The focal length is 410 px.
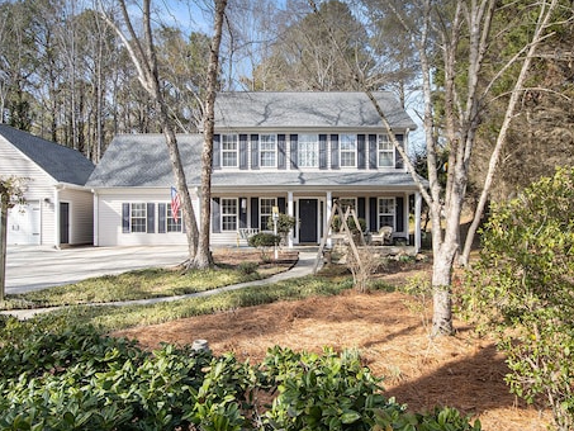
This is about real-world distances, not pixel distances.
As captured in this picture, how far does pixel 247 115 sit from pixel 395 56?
903 cm

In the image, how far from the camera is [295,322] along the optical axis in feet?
19.2

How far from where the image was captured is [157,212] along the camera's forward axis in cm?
1962

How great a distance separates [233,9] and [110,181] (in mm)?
10772

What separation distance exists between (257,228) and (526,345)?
15845mm

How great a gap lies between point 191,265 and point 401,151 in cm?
768

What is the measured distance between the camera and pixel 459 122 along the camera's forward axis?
5151mm

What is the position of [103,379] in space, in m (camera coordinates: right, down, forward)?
(-0.86, 0.76, 1.96)

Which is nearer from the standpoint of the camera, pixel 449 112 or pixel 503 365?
pixel 503 365

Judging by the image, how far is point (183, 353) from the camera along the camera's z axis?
246 cm

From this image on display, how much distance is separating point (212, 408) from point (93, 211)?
22.4 meters

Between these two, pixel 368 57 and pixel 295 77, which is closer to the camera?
pixel 368 57

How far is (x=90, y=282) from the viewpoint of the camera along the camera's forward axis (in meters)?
9.95

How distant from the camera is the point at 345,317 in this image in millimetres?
6059

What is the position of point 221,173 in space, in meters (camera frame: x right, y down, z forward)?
(-2.80, -1.83, 17.43)

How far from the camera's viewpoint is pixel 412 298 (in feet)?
23.0

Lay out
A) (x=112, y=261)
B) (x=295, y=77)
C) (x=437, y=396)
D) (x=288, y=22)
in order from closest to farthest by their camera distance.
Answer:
1. (x=437, y=396)
2. (x=112, y=261)
3. (x=288, y=22)
4. (x=295, y=77)

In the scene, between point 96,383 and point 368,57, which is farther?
point 368,57

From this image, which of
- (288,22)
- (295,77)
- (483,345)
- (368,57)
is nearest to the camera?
(483,345)

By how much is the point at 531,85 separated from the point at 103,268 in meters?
14.3

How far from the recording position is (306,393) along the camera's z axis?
5.64ft

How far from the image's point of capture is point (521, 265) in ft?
8.81

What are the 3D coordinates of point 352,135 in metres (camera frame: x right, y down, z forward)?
(2.83, -3.46, 17.23)
